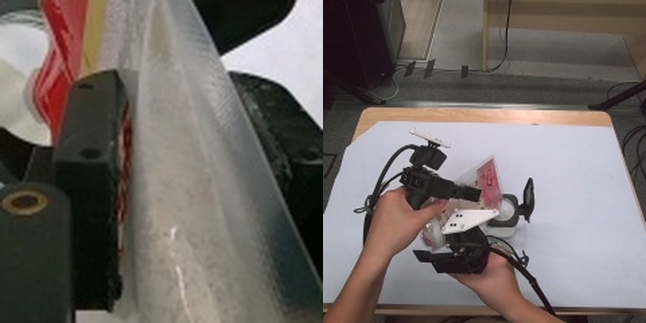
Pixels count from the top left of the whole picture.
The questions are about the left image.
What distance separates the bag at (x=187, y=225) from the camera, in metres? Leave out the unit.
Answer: 0.080
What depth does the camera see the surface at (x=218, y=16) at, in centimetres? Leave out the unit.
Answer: 20.1
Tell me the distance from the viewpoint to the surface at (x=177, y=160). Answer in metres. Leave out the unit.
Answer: 0.086
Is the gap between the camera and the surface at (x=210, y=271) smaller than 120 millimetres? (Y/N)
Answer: Y
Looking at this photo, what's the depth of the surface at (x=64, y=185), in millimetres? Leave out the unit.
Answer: 79
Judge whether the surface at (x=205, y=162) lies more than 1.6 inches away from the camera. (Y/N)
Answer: Y
